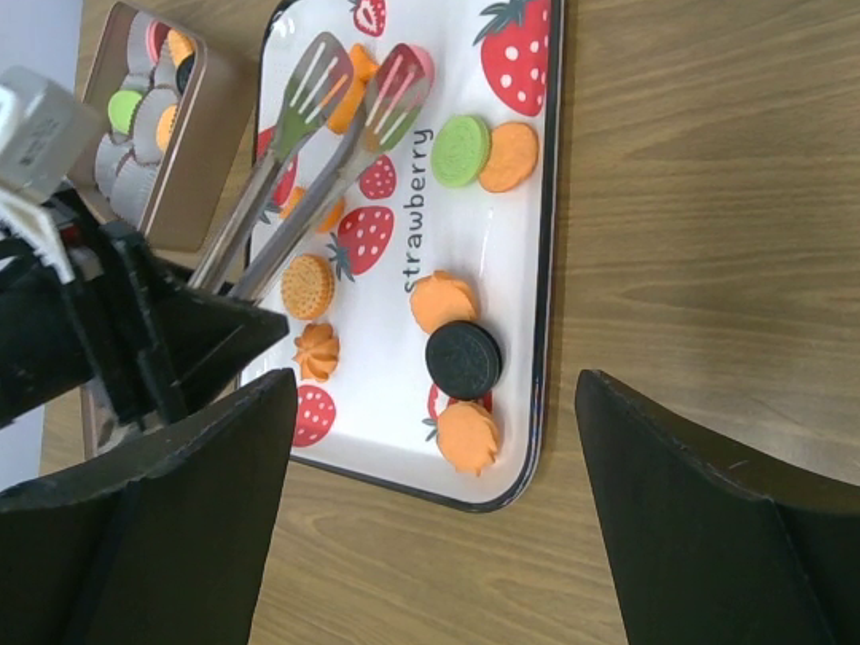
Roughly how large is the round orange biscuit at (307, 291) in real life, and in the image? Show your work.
Physical size ≈ 4.6 cm
Edge pixels: (307, 255), (307, 319)
Size in the image = 319 - 255 = 64 px
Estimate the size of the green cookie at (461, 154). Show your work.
Physical size ≈ 4.3 cm
Edge pixels: (461, 117), (461, 185)
Size in the image = 185 - 117 = 68 px
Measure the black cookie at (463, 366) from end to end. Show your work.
Physical size ≈ 4.4 cm
Edge pixels: (463, 322), (463, 398)
Size in the image = 398 - 322 = 76 px
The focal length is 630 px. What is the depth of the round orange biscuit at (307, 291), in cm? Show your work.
Distance from the camera = focal length · physical size / size in the image = 630 · 4.6 / 64 = 45.3 cm
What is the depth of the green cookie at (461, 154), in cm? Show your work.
Distance from the camera = focal length · physical size / size in the image = 630 · 4.3 / 68 = 39.8 cm
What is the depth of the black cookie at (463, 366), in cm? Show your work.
Distance from the camera = focal length · physical size / size in the image = 630 · 4.4 / 76 = 36.5 cm
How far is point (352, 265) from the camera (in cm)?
44.0
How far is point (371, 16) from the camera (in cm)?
44.5
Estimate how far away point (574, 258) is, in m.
0.342
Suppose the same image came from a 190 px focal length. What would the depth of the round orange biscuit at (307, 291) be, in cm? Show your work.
Distance from the camera = focal length · physical size / size in the image = 190 · 4.6 / 64 = 13.7 cm
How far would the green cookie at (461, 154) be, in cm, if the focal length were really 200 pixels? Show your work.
Distance from the camera = focal length · physical size / size in the image = 200 · 4.3 / 68 = 12.6 cm
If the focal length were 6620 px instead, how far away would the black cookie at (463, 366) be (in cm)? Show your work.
Distance from the camera = focal length · physical size / size in the image = 6620 · 4.4 / 76 = 383.3 cm
